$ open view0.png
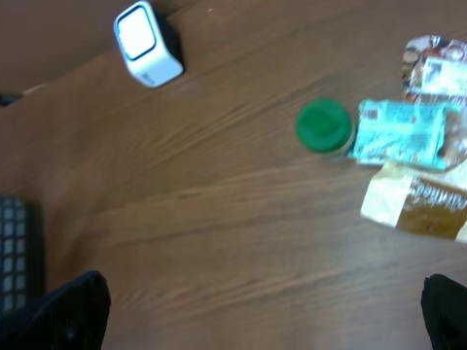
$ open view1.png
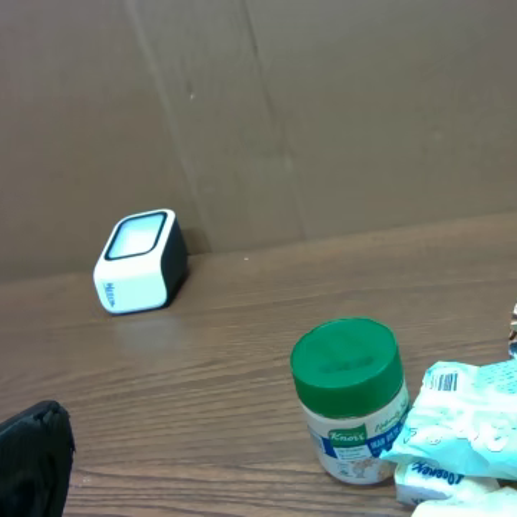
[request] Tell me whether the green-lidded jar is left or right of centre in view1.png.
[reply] right
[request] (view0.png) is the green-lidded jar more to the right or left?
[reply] right
